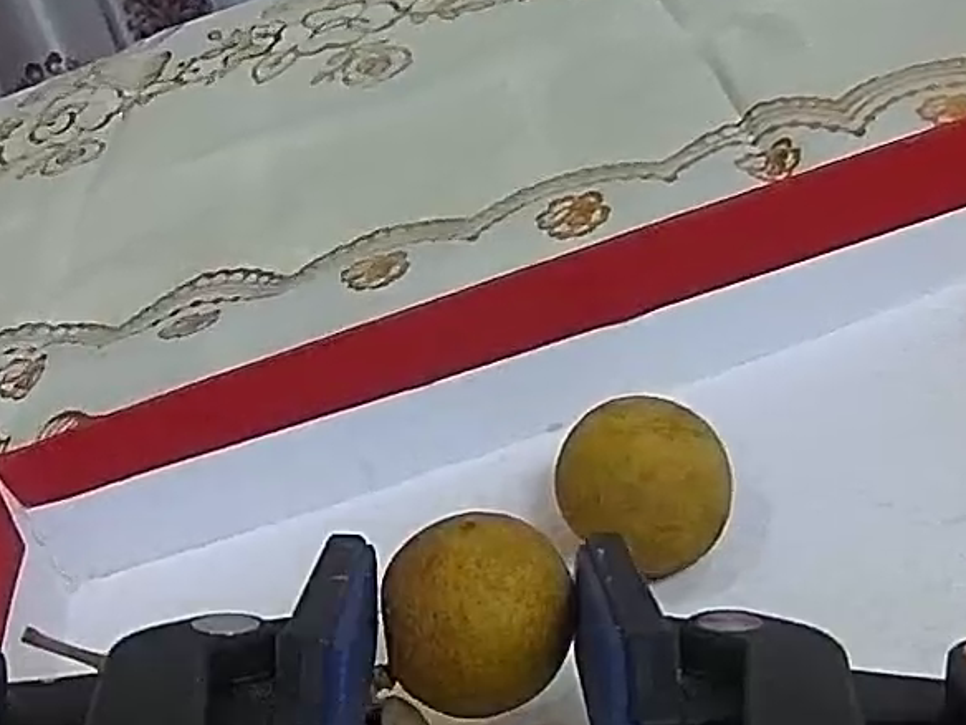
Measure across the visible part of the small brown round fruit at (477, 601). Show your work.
Real size ≈ 2.2 cm
Opposite edges: (477, 512), (477, 719)
Size in pixels = 719 - 512 = 207 px
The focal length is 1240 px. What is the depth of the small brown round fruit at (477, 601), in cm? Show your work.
Depth = focal length * real size / size in pixels = 1240 * 2.2 / 207 = 13.2 cm
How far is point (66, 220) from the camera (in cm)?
39.9
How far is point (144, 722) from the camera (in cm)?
8.3
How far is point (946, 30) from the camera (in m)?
0.338
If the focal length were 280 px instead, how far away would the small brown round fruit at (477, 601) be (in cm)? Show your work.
Depth = focal length * real size / size in pixels = 280 * 2.2 / 207 = 3.0 cm
